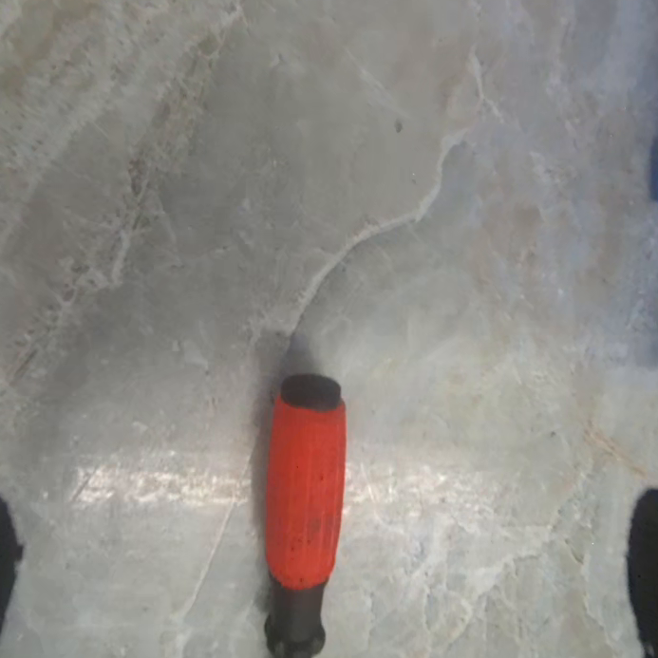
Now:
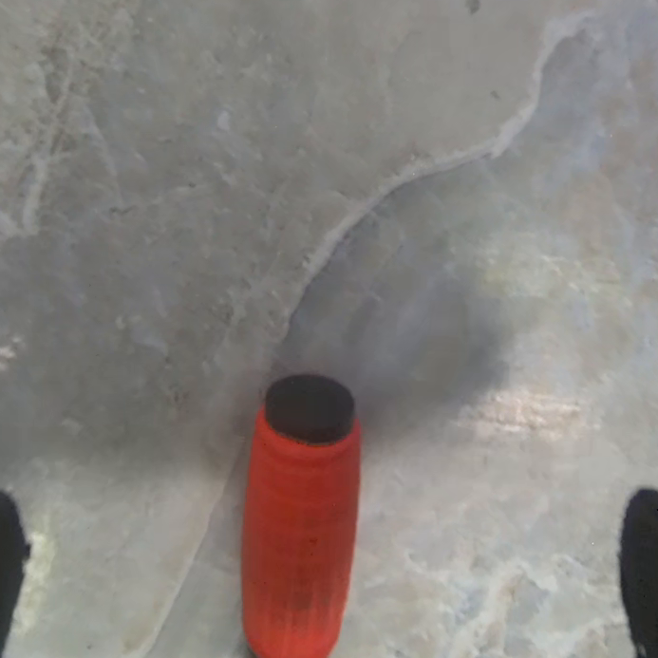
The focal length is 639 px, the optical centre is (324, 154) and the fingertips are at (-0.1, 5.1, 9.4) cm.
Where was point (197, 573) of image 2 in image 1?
[226, 540]
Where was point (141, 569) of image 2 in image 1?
[185, 538]
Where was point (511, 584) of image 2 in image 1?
[448, 531]
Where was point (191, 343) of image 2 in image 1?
[224, 359]
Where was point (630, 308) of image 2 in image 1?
[509, 319]
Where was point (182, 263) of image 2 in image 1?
[218, 301]
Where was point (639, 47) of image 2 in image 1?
[498, 150]
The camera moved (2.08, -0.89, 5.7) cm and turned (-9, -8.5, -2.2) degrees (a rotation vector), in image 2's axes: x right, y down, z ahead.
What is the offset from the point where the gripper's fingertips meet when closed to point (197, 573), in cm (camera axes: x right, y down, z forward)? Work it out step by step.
In image 1: (226, 540)
Lens distortion: small
Without the rotation = (226, 540) rotated by (9, 8.5, 2.2) degrees = (314, 408)
Disparity in y = 408 − 573 = -165 px
Pixels from centre = 408 − 154 = 254 px
Depth = (focal length × move down − pixels from centre × move ahead) / disparity = (639 × (-0.89) − 254 × 5.7) / (-165) = (-568.71 − 1447.8) / (-165) = -2016.51 / (-165) = 12.2 cm
Right of the camera ≈ -2.4 cm
Down from the camera ≈ 7.5 cm
Offset = (right, down, depth) − fingertips = (-2.4, 7.5, 12.2) − (-0.1, 5.1, 9.4) = (-2.3, 2.4, 2.8) cm
Between the fingers? no
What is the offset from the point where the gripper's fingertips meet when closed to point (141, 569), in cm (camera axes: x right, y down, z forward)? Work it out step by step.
In image 1: (185, 538)
Lens distortion: small
Without the rotation = (185, 538) rotated by (9, 8.5, 2.2) degrees = (277, 403)
Disparity in y = 403 − 569 = -166 px
Pixels from centre = 403 − 154 = 249 px
Depth = (focal length × move down − pixels from centre × move ahead) / disparity = (639 × (-0.89) − 249 × 5.7) / (-166) = (-568.71 − 1419.3) / (-166) = -1988.01 / (-166) = 12.0 cm
Right of the camera ≈ -3.5 cm
Down from the camera ≈ 7.3 cm
Offset = (right, down, depth) − fingertips = (-3.5, 7.3, 12.0) − (-0.1, 5.1, 9.4) = (-3.4, 2.2, 2.6) cm
Between the fingers? no
